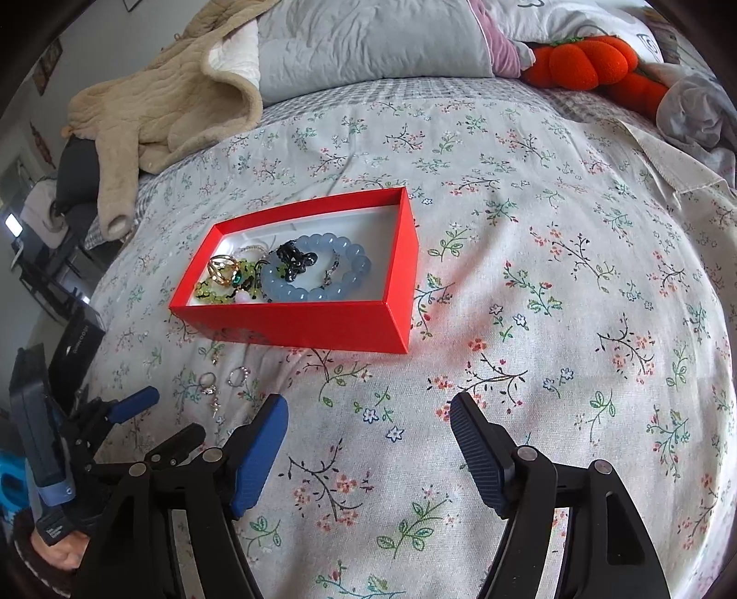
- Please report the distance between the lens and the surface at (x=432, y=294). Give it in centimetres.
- 19.5 cm.
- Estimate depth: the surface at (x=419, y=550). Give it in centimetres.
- 11.0 cm.
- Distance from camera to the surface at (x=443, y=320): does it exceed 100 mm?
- Yes.
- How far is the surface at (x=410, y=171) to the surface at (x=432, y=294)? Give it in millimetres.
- 180 mm.
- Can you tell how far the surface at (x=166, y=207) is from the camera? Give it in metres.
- 0.479 m.
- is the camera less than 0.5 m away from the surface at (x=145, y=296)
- Yes.
